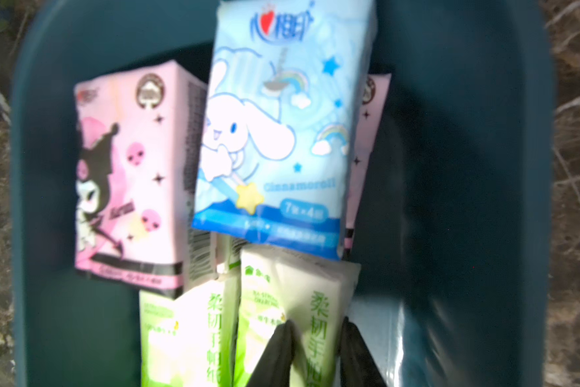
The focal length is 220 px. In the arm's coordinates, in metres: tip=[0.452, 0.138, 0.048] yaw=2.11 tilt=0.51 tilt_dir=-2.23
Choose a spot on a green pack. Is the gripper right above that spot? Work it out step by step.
Green pack: pixel (293, 295)
Going straight down, the gripper lands at: (314, 331)
Gap right in the image ≈ -0.006 m
Gap up in the image ≈ 0.017 m
Image right, in the arm's axes = (cos(yaw), sin(yaw)) = (cos(2.11), sin(2.11)) = (-0.513, 0.858)
Image up, in the arm's axes = (-sin(yaw), cos(yaw)) = (-0.858, -0.513)
Move = gap right × image right + gap up × image up = -0.006 × (-0.513, 0.858) + 0.017 × (-0.858, -0.513) = (-0.012, -0.014) m
Goal = tip + move = (0.452, 0.138) + (-0.012, -0.014) = (0.440, 0.124) m
Distance to move = √((-0.012)² + (-0.014)²) = 0.018 m
Lined up (within 0.02 m)? 0.018 < 0.02, so yes
